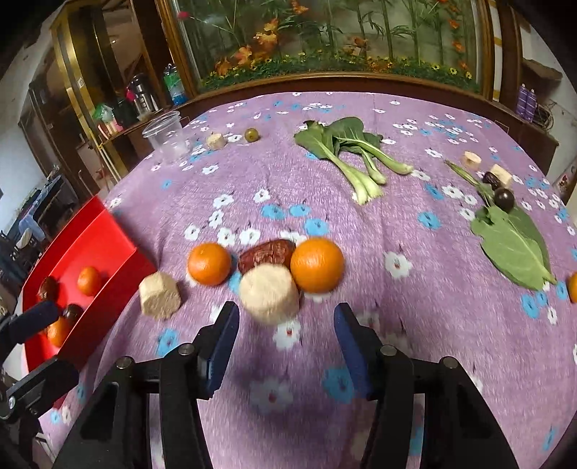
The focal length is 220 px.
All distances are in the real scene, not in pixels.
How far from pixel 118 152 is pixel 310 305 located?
2.241m

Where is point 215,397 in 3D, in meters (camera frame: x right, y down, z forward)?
(-0.044, 0.094, 0.112)

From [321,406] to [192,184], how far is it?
0.936 feet

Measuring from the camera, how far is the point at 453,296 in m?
0.123

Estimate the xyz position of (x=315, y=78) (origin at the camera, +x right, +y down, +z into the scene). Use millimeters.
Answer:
(153, -879, 885)

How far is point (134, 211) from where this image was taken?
271 millimetres

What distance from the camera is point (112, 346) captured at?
5.48 inches

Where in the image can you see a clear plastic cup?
(168,137)

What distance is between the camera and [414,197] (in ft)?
0.606

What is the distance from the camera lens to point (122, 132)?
1165mm

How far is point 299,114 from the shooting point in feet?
1.242

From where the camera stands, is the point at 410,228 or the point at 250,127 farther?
the point at 250,127

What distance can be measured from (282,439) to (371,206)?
19.3cm

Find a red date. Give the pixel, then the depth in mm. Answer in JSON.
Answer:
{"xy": [267, 251], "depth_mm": 150}

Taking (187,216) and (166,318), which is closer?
(166,318)

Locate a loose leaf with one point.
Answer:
[512,245]

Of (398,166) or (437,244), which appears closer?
(437,244)

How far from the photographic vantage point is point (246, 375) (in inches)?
4.72

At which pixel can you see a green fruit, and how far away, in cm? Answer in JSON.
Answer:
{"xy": [251, 134], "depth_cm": 31.6}

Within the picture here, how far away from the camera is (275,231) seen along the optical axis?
7.35 inches

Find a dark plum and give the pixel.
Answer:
(504, 198)

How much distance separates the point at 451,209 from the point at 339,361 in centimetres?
17.8
